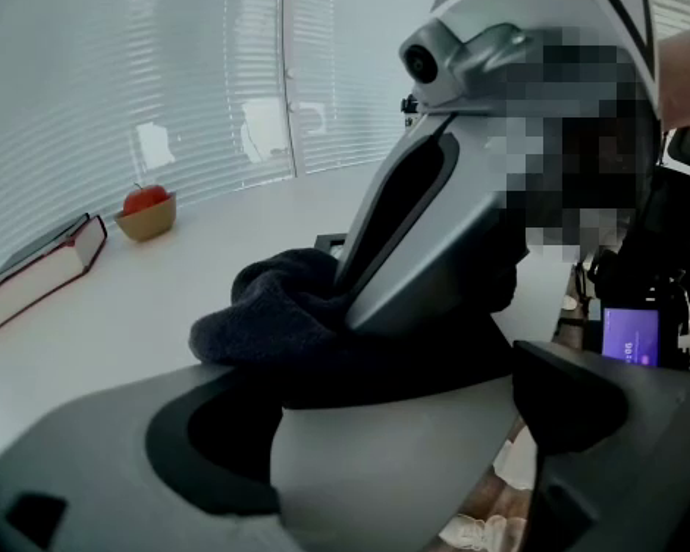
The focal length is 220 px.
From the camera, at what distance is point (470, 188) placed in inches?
2.60

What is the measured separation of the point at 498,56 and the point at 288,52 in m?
0.695

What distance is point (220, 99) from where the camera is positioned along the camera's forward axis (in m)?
0.435

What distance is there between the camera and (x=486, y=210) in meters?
0.060

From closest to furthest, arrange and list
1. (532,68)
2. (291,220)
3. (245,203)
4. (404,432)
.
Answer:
(532,68)
(404,432)
(291,220)
(245,203)

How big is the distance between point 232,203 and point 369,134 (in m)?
0.537

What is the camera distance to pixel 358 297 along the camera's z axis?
0.104m

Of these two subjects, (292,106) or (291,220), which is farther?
(292,106)

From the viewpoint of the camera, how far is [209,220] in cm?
35.8

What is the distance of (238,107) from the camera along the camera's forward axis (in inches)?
18.43

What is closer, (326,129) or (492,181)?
(492,181)

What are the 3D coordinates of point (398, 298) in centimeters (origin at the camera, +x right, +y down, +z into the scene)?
(2.2, 1.0, 8.9)

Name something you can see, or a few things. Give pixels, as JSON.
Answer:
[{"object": "cloth", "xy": [263, 319]}]

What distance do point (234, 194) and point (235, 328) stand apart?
52.9cm

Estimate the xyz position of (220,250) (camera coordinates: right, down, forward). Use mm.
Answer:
(-148, -27, 256)

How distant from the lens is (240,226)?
1.030 feet

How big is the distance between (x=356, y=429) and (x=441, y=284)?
75 mm

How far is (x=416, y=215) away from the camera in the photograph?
8.8cm
